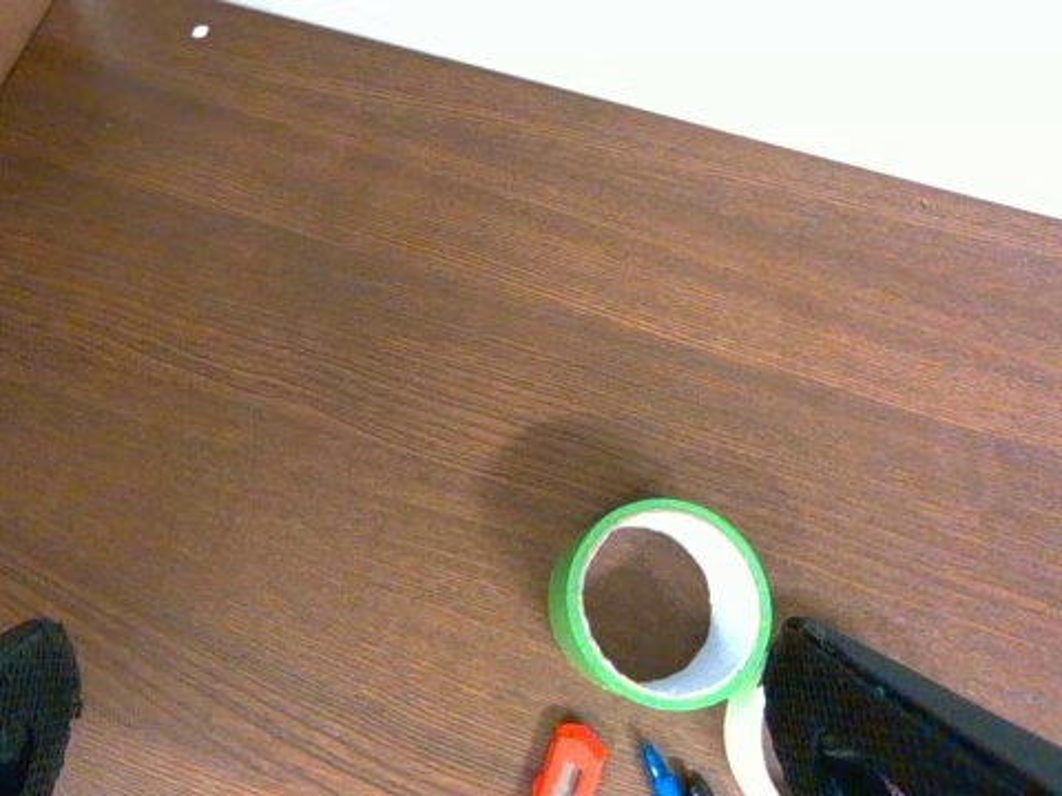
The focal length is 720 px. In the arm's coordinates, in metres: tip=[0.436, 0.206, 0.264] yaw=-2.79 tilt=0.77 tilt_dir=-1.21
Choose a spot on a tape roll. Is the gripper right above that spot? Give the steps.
Tape roll: pixel (726, 664)
Where the gripper would land: (429, 638)
Gap right in the picture ≈ 0.133 m
Gap up in the picture ≈ -0.010 m
Picture right, in the arm's axes = (cos(yaw), sin(yaw)) = (cos(-2.79), sin(-2.79)) = (-0.939, -0.344)
Picture up, in the arm's axes = (-sin(yaw), cos(yaw)) = (0.344, -0.939)
Move = gap right × picture right + gap up × picture up = 0.133 × (-0.939, -0.344) + (-0.010) × (0.344, -0.939) = (-0.128, -0.036) m
Goal = tip + move = (0.436, 0.206) + (-0.128, -0.036) = (0.308, 0.170) m
Length of the move = √((-0.128)² + (-0.036)²) = 0.133 m
Lined up (within 0.02 m)? 0.133 ≥ 0.02, so no
